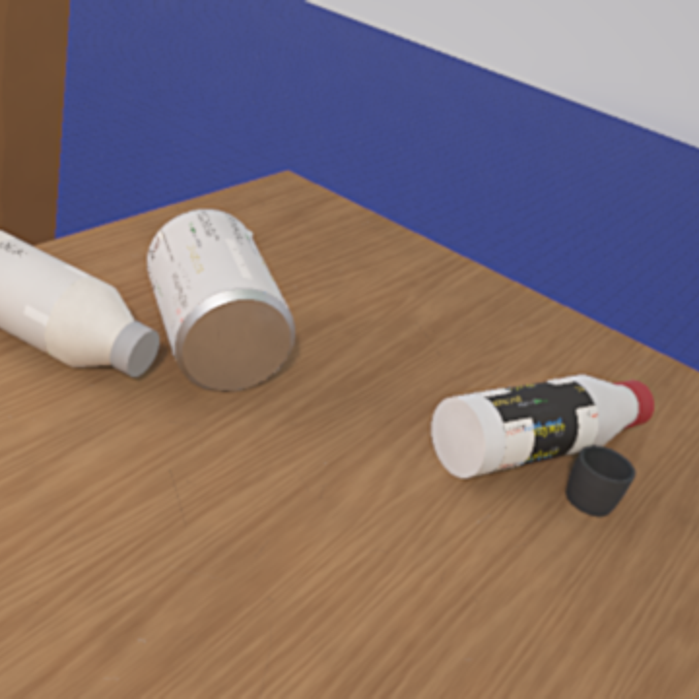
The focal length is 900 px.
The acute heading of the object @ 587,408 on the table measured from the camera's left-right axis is 31°.
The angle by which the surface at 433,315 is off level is 0°.
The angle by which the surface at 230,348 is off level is 90°.
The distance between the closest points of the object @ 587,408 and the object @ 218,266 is 9.4 centimetres.
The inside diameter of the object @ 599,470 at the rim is 2.8 centimetres.
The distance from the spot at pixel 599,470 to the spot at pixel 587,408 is 3.8 centimetres.
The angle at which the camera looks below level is 31°.
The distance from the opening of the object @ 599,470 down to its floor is 2.4 centimetres.
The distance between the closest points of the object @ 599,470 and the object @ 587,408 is 0.9 centimetres.
